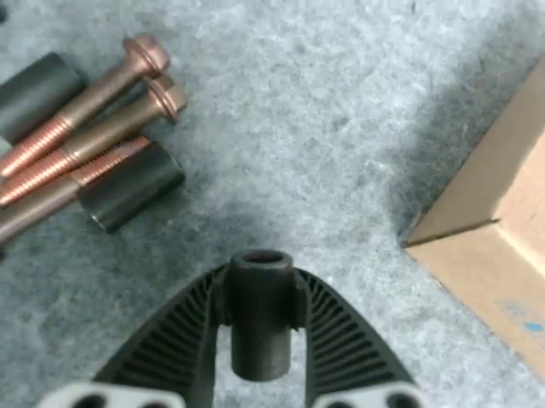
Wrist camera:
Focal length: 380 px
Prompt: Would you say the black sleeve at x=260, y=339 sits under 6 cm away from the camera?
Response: no

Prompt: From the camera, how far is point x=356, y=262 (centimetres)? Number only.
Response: 15.2

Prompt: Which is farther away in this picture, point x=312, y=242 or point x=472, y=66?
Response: point x=472, y=66

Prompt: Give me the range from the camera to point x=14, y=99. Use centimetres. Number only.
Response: 12.9

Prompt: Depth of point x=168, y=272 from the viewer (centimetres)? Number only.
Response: 13.7

